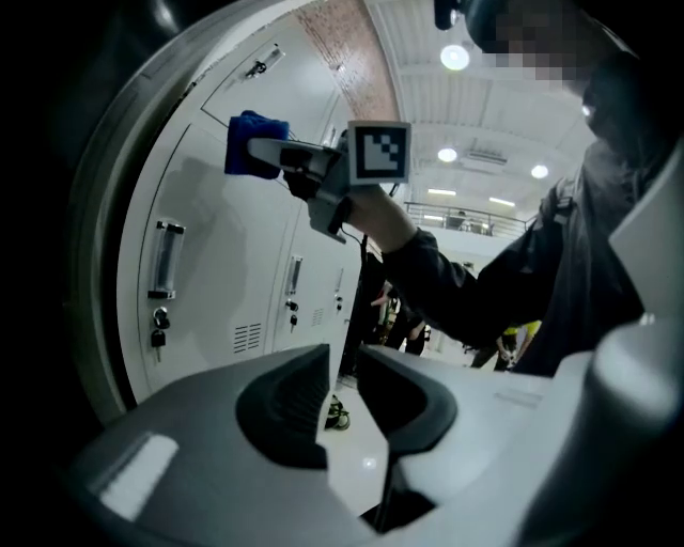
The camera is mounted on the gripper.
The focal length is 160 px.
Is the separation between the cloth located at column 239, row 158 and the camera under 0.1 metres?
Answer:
No
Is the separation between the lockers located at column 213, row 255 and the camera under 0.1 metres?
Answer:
No
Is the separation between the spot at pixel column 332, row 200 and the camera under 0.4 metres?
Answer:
Yes
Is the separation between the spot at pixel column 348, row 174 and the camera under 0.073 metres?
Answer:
No
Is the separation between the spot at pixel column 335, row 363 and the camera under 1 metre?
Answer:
Yes
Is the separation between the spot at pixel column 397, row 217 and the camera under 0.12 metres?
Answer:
No
